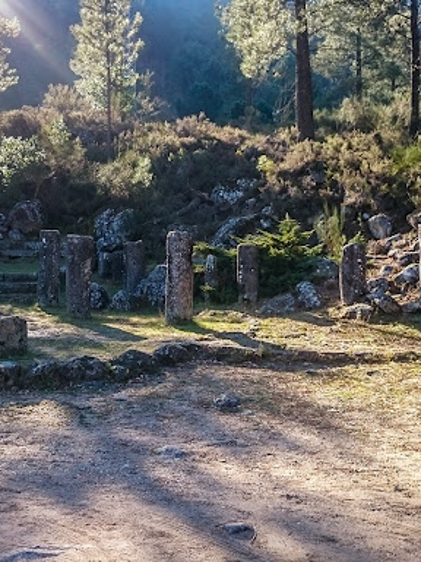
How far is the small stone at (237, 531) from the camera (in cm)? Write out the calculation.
Edges: (222, 527), (255, 532)
Actual span ≈ 15.8 cm
Apparent span = sqrt((255 - 222)^2 + (532 - 527)^2) = 33 px
Focal length ≈ 710 px
Distance = focal length * actual span / apparent span = 710 * 15.8 / 33 = 339.9 cm
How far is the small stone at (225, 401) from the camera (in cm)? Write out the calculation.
Edges: (212, 402), (241, 401)
Actual span ≈ 24.8 cm
Apparent span = sqrt((241 - 212)^2 + (402 - 401)^2) = 29 px
Distance = focal length * actual span / apparent span = 710 * 24.8 / 29 = 607.2 cm
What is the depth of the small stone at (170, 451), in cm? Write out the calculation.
Edges: (156, 450), (188, 452)
Actual span ≈ 22.5 cm
Apparent span = sqrt((188 - 156)^2 + (452 - 450)^2) = 32 px
Distance = focal length * actual span / apparent span = 710 * 22.5 / 32 = 499.2 cm
